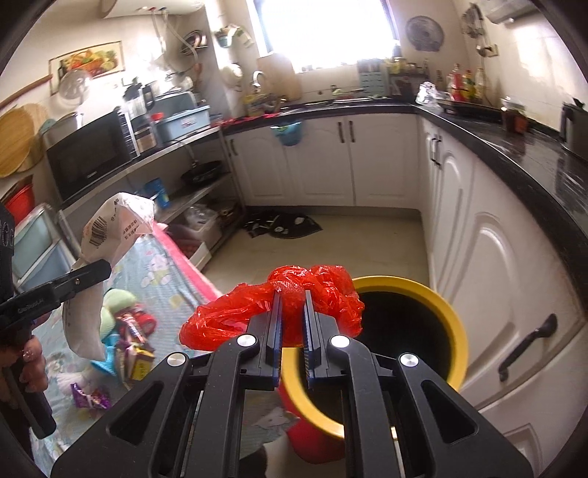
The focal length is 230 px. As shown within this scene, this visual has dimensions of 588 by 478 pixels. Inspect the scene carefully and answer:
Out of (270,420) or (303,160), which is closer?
(270,420)

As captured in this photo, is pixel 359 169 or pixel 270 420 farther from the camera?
pixel 359 169

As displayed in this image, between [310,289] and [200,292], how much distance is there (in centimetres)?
29.3

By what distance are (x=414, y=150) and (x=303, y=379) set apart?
4.060 ft

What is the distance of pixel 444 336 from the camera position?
0.266 metres

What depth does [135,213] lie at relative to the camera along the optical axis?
0.537 feet

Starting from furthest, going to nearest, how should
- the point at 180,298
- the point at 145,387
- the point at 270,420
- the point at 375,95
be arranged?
1. the point at 375,95
2. the point at 180,298
3. the point at 270,420
4. the point at 145,387

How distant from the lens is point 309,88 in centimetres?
152.3

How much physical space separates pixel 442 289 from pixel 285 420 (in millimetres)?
588

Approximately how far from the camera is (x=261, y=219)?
1671 mm

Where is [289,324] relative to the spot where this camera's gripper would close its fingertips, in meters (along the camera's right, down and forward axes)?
(-0.002, 0.006, -0.019)

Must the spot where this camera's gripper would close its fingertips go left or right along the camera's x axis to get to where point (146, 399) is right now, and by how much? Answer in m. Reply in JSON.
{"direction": "left", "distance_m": 0.044}

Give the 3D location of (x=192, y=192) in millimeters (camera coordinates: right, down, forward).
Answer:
(-661, -328, 1375)

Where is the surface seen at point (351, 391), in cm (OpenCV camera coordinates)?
(1.7, 4.2, 5.2)

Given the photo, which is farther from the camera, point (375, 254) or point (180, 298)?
point (375, 254)

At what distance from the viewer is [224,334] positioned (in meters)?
0.110

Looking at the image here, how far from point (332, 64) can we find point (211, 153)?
1206 mm

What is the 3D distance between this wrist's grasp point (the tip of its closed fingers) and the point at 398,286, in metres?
0.284

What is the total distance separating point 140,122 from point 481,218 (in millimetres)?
1432

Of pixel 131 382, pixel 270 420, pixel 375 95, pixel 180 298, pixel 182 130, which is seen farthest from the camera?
pixel 375 95

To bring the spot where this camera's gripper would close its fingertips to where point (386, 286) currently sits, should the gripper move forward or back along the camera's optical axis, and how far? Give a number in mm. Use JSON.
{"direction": "forward", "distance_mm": 227}

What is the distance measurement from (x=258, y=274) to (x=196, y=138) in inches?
36.47

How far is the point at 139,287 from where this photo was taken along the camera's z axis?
39.7 cm

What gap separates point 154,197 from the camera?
99.1 centimetres

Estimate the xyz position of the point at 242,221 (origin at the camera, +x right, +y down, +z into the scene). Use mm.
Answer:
(-379, -151, 1714)

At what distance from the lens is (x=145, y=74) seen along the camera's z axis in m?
1.037

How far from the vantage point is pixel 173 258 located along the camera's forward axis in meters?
0.463
